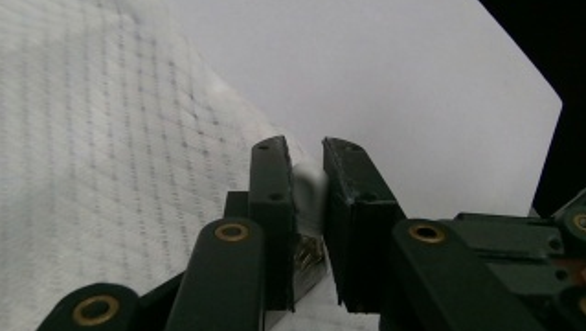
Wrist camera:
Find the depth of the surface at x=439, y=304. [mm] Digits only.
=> 56
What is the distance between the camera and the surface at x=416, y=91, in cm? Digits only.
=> 24.0
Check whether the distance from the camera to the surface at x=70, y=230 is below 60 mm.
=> No.
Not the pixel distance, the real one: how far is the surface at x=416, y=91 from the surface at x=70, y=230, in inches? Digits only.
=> 7.8
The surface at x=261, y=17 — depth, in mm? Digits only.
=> 195
